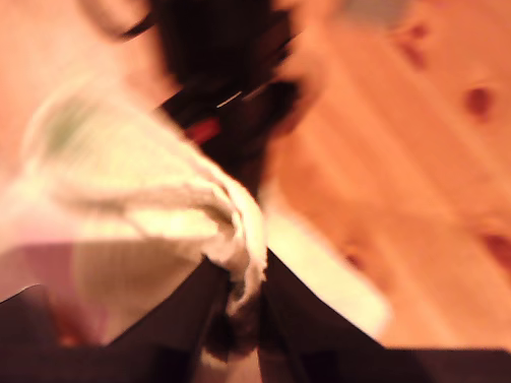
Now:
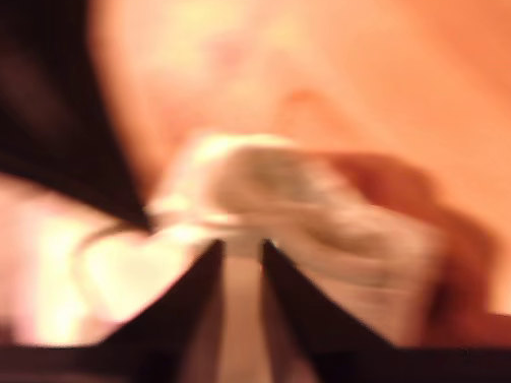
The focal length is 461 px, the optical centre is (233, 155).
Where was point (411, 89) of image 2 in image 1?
[334, 125]
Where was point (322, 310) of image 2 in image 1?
on the gripper
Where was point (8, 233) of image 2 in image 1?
out of view
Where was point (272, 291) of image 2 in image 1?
on the gripper
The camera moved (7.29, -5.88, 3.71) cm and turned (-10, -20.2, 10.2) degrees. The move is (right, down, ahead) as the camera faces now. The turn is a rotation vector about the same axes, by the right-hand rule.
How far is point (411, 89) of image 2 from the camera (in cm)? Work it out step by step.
In image 1: (334, 125)
Lens distortion: small
Without the rotation = (334, 125) rotated by (10, 20.2, -10.2) degrees = (517, -7)
Disparity in x = 517 - 411 = 106 px
Pixels from centre = 517 - 233 = 284 px
Depth = (focal length * move right - pixels from centre * move ahead) / disparity = (461 * 7.29 - 284 * 3.71) / 106 = (3360.69 - 1053.64) / 106 = 2307.05 / 106 = 21.8 cm
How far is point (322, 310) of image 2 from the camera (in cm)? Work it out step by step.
In image 1: it moves with the camera, so can't triangulate
Estimated depth ~ 9.1 cm
